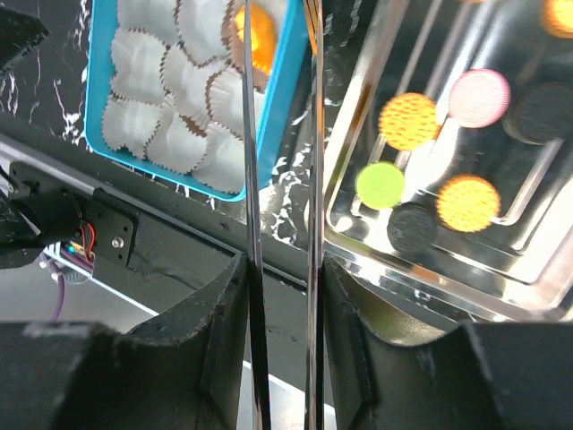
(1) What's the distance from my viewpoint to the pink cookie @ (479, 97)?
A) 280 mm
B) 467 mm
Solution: A) 280 mm
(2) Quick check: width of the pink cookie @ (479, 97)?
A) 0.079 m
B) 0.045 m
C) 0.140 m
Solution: B) 0.045 m
